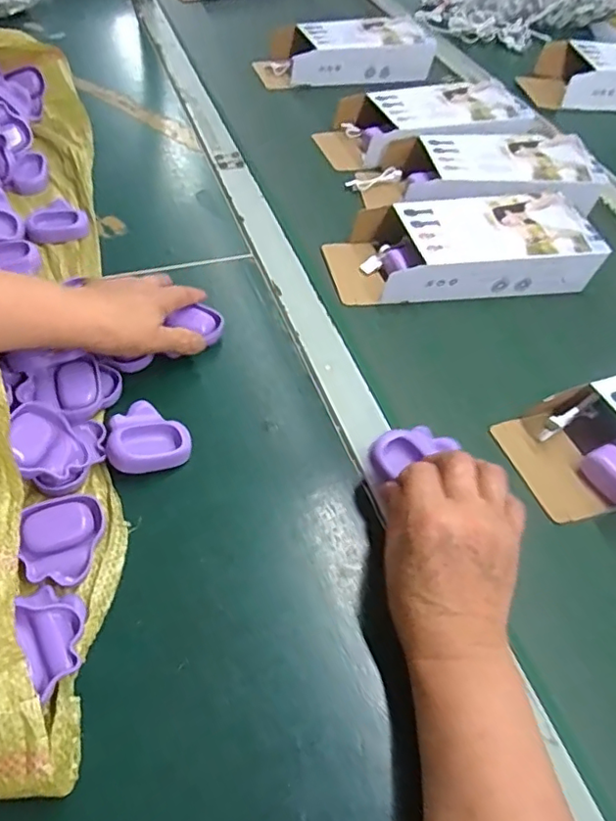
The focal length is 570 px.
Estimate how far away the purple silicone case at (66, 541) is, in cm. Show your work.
Edge pixels: (64, 496), (64, 588)
Real size ≈ 6.3 cm
Size in the image = 588 - 496 = 92 px
Distance from the camera = focal length · real size / size in the image = 570 · 6.3 / 92 = 39.0 cm
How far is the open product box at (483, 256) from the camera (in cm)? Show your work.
Edge pixels: (324, 260), (606, 241)
Real size ≈ 28.2 cm
Size in the image = √((606 - 324)² + (260 - 241)²) = 283 px
Distance from the camera = focal length · real size / size in the image = 570 · 28.2 / 283 = 56.8 cm
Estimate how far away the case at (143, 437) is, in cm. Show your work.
Edge pixels: (105, 444), (192, 444)
Real size ≈ 6.8 cm
Size in the image = 192 - 105 = 87 px
Distance from the camera = focal length · real size / size in the image = 570 · 6.8 / 87 = 44.6 cm
